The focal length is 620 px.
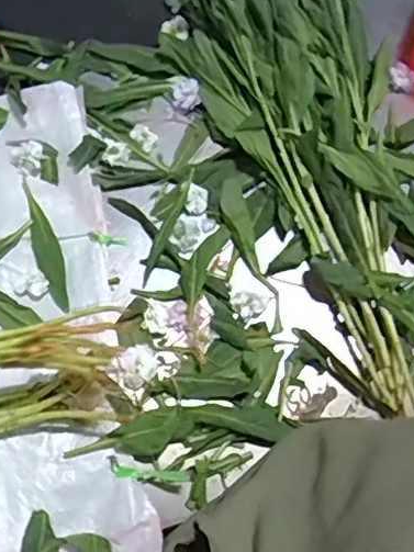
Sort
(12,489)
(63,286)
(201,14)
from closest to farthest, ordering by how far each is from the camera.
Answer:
1. (12,489)
2. (63,286)
3. (201,14)

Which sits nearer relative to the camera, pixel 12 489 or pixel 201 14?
pixel 12 489

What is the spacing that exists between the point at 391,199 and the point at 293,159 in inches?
4.55

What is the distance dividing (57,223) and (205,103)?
23.4cm

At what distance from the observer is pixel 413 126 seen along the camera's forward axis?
31.57 inches

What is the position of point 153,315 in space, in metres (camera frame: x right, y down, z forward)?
(-0.060, 0.044, 0.664)

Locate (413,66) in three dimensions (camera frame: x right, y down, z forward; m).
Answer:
(0.246, -0.253, 0.805)

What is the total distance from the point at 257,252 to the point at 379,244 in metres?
0.133

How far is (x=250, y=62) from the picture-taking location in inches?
29.31

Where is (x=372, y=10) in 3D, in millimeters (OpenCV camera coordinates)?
(206, -336, 839)

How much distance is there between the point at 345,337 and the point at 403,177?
0.209 meters

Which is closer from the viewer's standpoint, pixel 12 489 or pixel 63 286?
pixel 12 489

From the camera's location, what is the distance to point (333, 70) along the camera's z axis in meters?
0.761

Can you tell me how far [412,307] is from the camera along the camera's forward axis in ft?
2.251

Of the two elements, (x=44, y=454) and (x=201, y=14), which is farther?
(x=201, y=14)

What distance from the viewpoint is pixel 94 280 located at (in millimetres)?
676

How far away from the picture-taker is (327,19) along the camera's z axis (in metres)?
0.782

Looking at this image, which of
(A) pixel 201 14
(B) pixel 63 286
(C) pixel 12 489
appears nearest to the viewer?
(C) pixel 12 489

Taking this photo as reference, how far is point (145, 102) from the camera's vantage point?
0.769 meters

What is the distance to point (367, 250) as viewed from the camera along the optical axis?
2.289 feet

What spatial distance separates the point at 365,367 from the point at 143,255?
268mm

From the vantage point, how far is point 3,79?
0.763m

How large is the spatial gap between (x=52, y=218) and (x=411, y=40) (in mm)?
476
